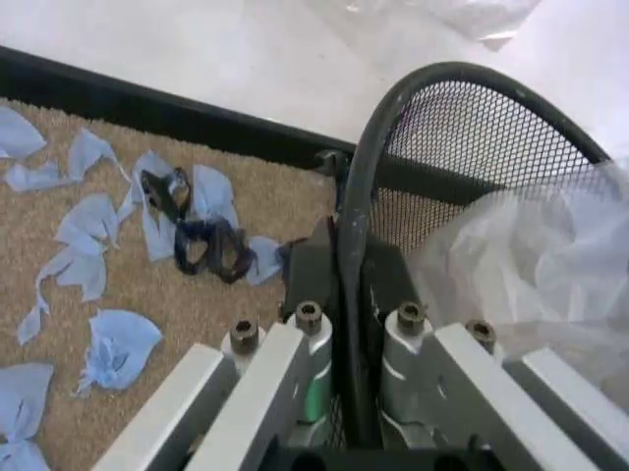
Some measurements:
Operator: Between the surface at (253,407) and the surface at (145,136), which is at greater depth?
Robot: The surface at (145,136).
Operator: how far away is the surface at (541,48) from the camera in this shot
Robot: ~36.2 centimetres.
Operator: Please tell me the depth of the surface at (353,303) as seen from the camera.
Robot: ~10.7 centimetres.
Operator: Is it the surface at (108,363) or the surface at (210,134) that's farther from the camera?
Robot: The surface at (210,134).
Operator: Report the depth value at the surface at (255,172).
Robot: ~42.2 centimetres.
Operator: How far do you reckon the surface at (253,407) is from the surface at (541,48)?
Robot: ~44.4 centimetres.
